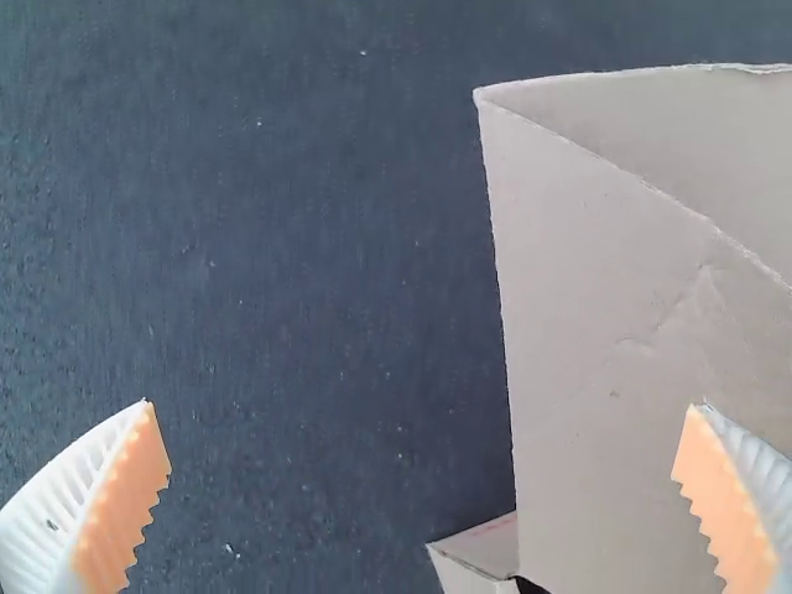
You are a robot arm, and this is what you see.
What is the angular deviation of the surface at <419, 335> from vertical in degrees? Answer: 90
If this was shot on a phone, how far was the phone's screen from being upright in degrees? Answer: 72
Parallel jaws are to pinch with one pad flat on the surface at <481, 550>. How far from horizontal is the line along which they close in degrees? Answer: 65
